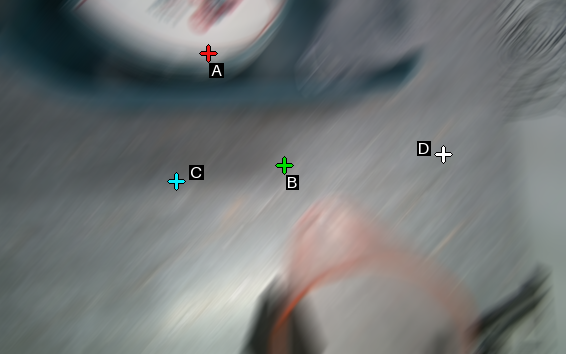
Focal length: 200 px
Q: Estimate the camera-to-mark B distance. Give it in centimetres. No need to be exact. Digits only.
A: 24
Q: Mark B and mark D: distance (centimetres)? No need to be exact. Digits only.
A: 31
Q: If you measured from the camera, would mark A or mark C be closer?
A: mark A
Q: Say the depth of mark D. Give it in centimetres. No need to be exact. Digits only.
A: 35
